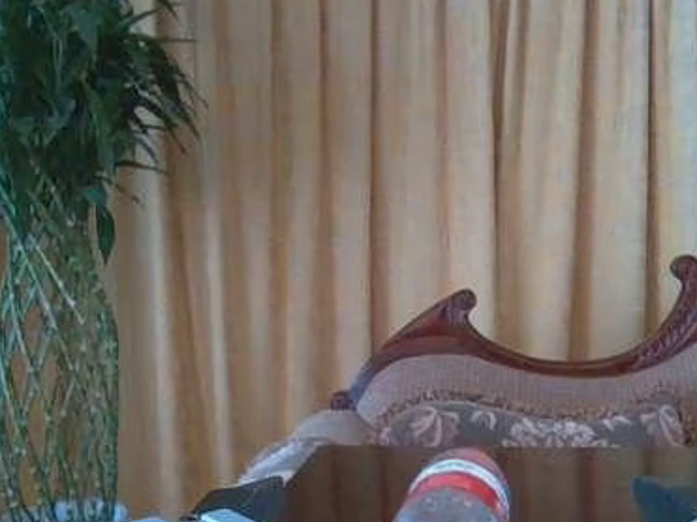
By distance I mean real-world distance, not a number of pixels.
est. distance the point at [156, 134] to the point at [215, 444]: 3.4 ft.
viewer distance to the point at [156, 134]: 8.4 ft.
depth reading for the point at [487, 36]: 7.7 ft.
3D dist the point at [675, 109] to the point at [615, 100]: 0.6 ft.
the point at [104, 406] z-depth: 6.5 ft.
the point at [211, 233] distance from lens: 8.2 ft.
